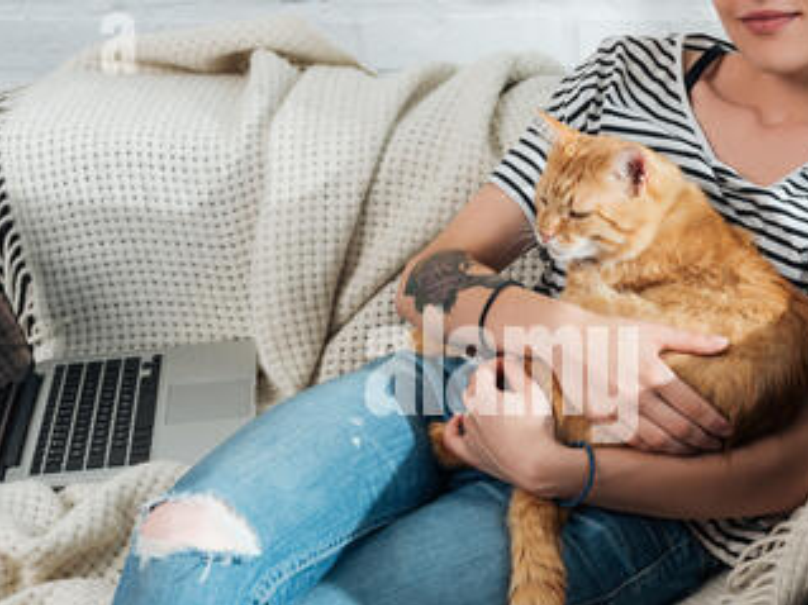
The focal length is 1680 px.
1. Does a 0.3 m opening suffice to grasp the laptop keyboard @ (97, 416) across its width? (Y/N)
Y.
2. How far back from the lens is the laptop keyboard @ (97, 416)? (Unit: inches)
85.7 in.
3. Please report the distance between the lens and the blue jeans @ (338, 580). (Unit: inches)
67.1 in.
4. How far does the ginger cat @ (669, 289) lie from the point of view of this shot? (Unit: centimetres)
182.0 cm.
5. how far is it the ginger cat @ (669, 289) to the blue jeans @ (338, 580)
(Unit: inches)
18.7 in.
